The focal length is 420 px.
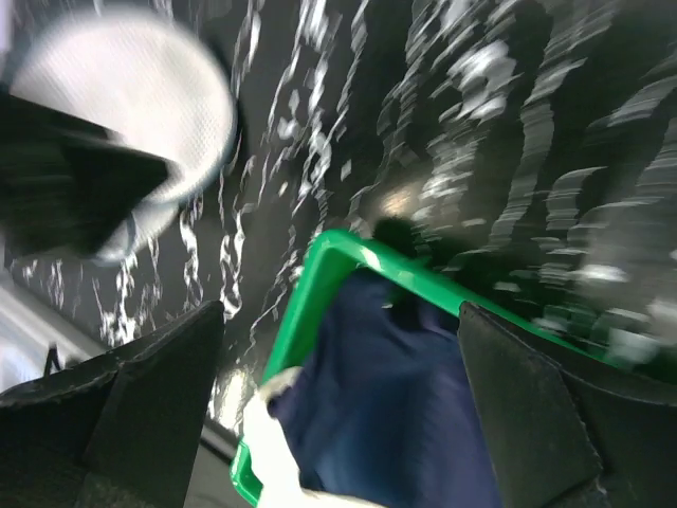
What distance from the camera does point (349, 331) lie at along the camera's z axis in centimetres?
27.3

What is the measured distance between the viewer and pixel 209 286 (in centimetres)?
40.3

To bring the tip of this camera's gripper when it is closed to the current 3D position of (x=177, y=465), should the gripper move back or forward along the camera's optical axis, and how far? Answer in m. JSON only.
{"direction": "back", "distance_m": 0.040}

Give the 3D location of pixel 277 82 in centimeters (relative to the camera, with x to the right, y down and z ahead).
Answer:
(-5.2, -14.1, 33.0)

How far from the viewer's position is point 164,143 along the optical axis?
0.343 meters

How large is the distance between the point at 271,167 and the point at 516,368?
28.6cm

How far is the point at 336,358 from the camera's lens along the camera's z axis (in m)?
0.267

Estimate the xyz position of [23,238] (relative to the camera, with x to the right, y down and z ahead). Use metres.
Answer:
(-0.147, -0.009, 0.188)

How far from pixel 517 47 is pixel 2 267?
0.688 metres

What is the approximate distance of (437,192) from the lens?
0.951 ft

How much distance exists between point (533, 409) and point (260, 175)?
0.996 ft

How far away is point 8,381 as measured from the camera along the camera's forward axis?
61.9 centimetres

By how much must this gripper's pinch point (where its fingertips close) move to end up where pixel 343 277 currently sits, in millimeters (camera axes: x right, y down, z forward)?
(2, -6, 143)

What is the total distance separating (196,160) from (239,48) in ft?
0.326

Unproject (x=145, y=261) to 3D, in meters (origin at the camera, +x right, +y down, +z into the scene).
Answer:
(-0.210, 0.004, 0.438)

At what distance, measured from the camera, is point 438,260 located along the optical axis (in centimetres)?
29.8

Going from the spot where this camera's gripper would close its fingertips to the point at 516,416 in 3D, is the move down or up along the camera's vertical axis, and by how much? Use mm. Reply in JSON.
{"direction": "down", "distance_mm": 19}

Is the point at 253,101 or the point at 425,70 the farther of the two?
the point at 253,101

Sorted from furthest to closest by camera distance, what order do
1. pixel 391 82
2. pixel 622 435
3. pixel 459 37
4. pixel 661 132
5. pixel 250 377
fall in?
pixel 250 377
pixel 391 82
pixel 459 37
pixel 661 132
pixel 622 435

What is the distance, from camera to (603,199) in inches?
9.72

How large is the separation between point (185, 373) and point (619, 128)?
0.261 metres

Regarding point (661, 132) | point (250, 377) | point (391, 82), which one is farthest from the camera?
point (250, 377)

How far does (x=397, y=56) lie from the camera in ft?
0.936

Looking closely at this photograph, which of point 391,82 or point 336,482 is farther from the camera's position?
point 391,82

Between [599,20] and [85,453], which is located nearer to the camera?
[85,453]

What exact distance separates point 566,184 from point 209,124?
27.1 cm

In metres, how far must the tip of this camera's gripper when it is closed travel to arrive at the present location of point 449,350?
0.126
